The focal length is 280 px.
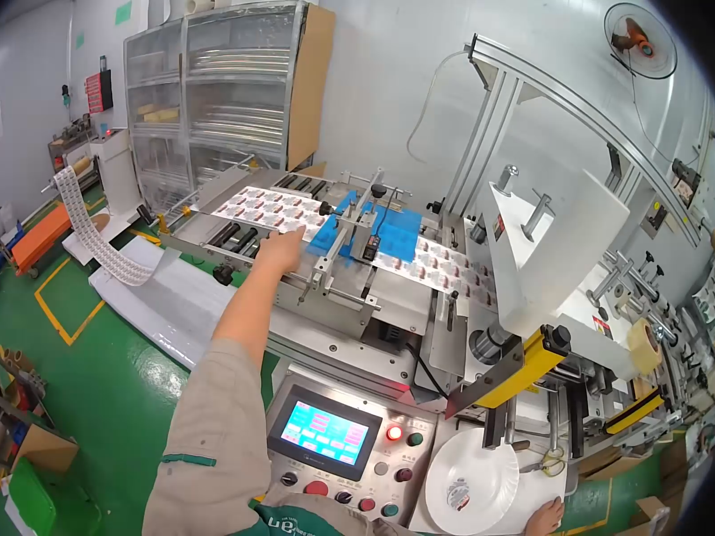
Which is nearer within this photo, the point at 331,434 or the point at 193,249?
the point at 331,434

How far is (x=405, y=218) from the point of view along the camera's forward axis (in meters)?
0.759

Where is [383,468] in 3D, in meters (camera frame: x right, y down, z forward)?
(0.062, 0.398, 0.442)

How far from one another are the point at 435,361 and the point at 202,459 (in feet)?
1.337

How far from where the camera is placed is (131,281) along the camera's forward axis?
1.368 metres

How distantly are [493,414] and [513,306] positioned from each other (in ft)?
0.681

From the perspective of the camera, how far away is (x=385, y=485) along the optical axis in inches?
16.61

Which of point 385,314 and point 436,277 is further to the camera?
point 436,277

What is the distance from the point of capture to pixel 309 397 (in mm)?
514

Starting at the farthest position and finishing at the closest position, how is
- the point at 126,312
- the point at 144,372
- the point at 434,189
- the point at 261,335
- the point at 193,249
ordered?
the point at 434,189 > the point at 126,312 > the point at 144,372 > the point at 193,249 > the point at 261,335

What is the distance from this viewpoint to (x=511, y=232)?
0.506 m

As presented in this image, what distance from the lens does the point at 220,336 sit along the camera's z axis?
0.301 m

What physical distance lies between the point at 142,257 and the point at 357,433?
6.356ft

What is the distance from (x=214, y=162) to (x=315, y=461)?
1.673 metres

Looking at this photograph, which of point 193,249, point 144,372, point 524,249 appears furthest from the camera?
point 144,372

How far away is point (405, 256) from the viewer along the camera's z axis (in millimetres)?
641

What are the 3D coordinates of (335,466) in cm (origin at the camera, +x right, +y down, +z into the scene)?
(-3.4, 38.2, 43.0)

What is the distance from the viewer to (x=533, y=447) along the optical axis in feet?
1.653

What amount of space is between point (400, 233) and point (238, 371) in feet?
1.784

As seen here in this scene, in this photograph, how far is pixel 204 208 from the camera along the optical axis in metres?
0.652

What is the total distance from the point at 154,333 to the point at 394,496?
1.534m

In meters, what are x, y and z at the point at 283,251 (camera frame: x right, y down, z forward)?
(-0.126, -0.029, 0.461)

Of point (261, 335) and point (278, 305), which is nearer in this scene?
point (261, 335)
